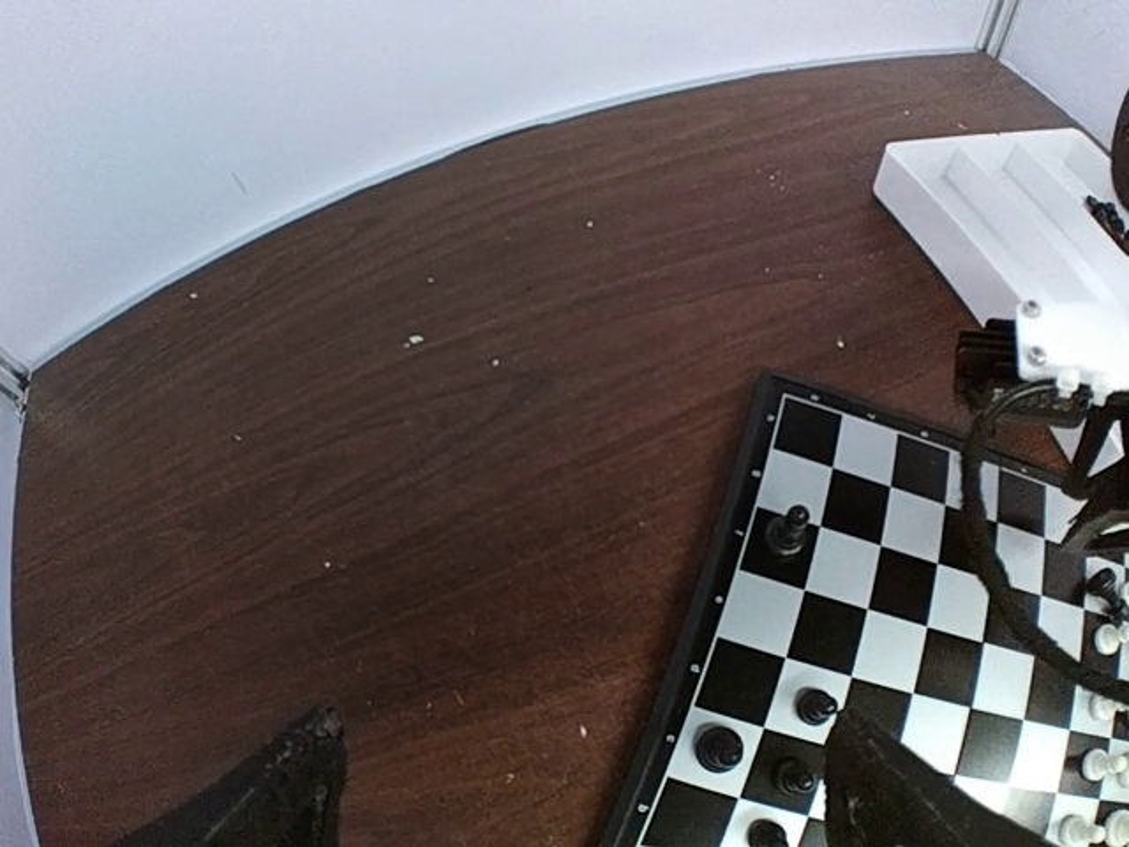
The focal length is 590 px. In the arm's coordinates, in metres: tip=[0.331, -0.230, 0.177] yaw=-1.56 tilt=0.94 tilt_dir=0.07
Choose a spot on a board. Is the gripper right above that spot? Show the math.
Board: pixel (879, 618)
Where the gripper would land: (614, 748)
Offset right in the picture ≈ 0.120 m
Offset up in the picture ≈ 0.049 m
Picture right, in the arm's axes = (cos(yaw), sin(yaw)) = (cos(-1.56), sin(-1.56)) = (0.011, -1.000)
Picture up, in the arm's axes = (-sin(yaw), cos(yaw)) = (1.000, 0.011)
Move = offset right × picture right + offset up × picture up = 0.120 × (0.011, -1.000) + 0.049 × (1.000, 0.011) = (0.050, -0.119) m
Target = tip + move = (0.331, -0.230) + (0.050, -0.119) = (0.381, -0.349) m
Distance to move = √(0.050² + (-0.119)²) = 0.129 m
Lined up (within 0.02 m)? 0.129 ≥ 0.02, so no
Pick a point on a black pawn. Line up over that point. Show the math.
Black pawn: pixel (718, 749)
Where the gripper would land: (614, 748)
Offset right in the picture ≈ 0.043 m
Offset up in the picture ≈ -0.001 m
Picture right, in the arm's axes = (cos(yaw), sin(yaw)) = (cos(-1.56), sin(-1.56)) = (0.011, -1.000)
Picture up, in the arm's axes = (-sin(yaw), cos(yaw)) = (1.000, 0.011)
Move = offset right × picture right + offset up × picture up = 0.043 × (0.011, -1.000) + (-0.001) × (1.000, 0.011) = (-0.001, -0.043) m
Target = tip + move = (0.331, -0.230) + (-0.001, -0.043) = (0.330, -0.273) m
Distance to move = √((-0.001)² + (-0.043)²) = 0.043 m
Lined up to begin with (within 0.02 m)? 0.043 ≥ 0.02, so no
